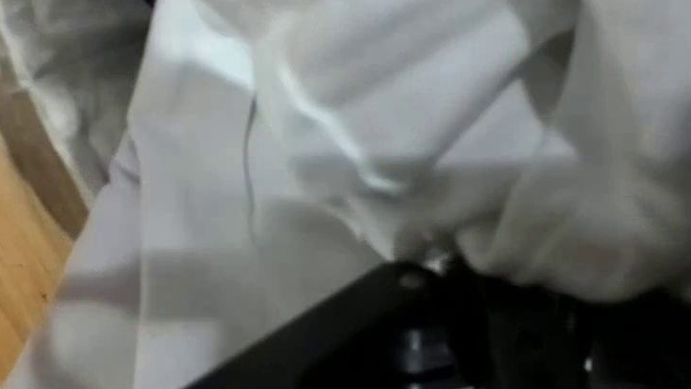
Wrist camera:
<question>What's the spatial distance between the point at (371,284) and the point located at (376,29)?</question>
<answer>0.045m</answer>
<question>Which sits in front relative to the camera, the point at (397,149) or the point at (499,338)?</question>
<answer>The point at (499,338)</answer>
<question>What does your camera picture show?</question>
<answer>It shows a blurry close-up of rumpled pale fabric with a black mechanical part at the bottom and a wooden-looking surface at the left.</answer>
<question>In terms of depth, which comes first from the camera: the point at (623,276) or the point at (427,180)?</question>
<answer>The point at (623,276)</answer>
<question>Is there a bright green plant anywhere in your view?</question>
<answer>No, there isn't.</answer>
<question>How far does the point located at (376,29) lie from the point of view of this shot?</question>
<answer>0.123m</answer>
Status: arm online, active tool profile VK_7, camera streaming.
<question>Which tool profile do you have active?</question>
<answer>My active tool profile is VK_7.</answer>
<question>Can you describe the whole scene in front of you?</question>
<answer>Pale, whitish-grey fabric fills most of my view, with soft folds and some brighter patches of light. A black mechanical part, probably my gripper, reaches in along the bottom and touches or nearly touches the fabric. A strip of wood-coloured surface shows at the left edge, and the image is rather blurry.</answer>
